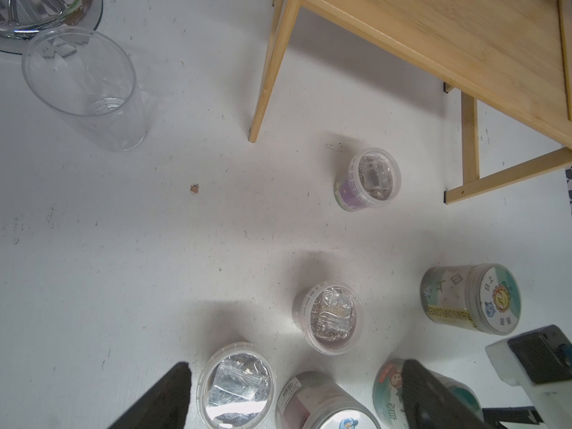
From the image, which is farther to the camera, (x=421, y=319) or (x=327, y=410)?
(x=421, y=319)

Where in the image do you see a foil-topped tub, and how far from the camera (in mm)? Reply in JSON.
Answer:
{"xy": [236, 386], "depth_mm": 206}

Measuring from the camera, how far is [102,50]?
0.718ft

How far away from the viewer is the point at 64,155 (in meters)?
0.25

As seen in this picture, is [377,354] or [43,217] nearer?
[43,217]

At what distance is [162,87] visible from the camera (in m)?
0.30

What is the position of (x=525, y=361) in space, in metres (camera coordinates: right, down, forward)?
(0.193, 0.111, 0.188)

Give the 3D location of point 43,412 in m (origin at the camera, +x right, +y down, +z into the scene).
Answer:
(-0.217, 0.165, 0.202)

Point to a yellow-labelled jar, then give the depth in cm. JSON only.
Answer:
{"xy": [471, 300], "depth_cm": 29.7}

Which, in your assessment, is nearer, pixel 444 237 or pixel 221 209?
pixel 221 209

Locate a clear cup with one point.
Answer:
[84,85]

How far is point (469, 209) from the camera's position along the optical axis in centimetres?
43.9

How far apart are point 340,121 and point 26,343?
1.438 feet

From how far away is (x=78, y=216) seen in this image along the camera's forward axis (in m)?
0.24

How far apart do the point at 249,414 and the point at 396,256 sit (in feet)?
0.92

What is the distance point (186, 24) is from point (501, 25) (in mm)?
354

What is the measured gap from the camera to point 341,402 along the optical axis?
22.1 centimetres

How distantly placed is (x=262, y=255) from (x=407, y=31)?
240 mm

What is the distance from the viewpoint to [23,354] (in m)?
0.21

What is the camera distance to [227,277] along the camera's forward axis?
278mm
